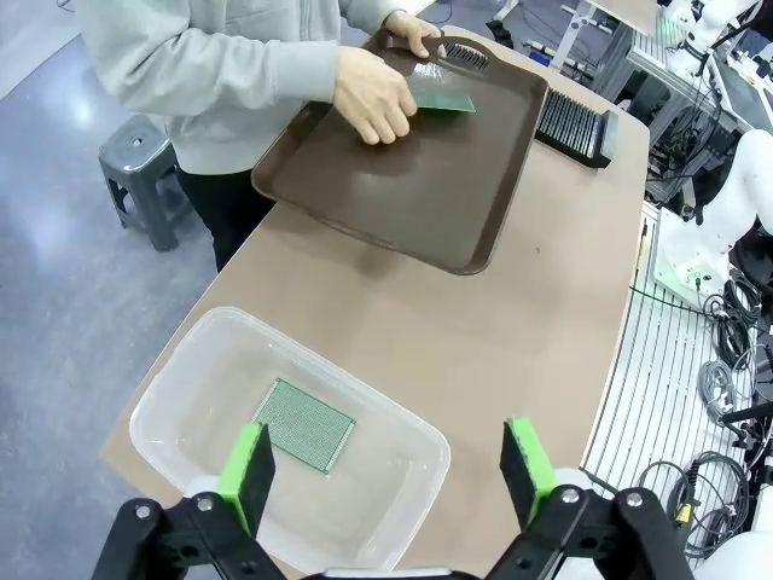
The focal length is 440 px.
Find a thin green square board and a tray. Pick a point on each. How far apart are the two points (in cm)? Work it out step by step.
Thin green square board: pixel (307, 428), depth: about 52.9 cm
Tray: pixel (428, 196), depth: about 51.3 cm
Gap across the image: about 32.5 cm
Depth gap = 52.9 - 51.3 = 1.6 cm
Total distance = sqrt(gap across the image^2 + depth gap^2) = sqrt(32.5^2 + 1.6^2) = 32.5 cm
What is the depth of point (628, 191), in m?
0.80
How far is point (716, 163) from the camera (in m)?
1.94
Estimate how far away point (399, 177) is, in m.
0.52
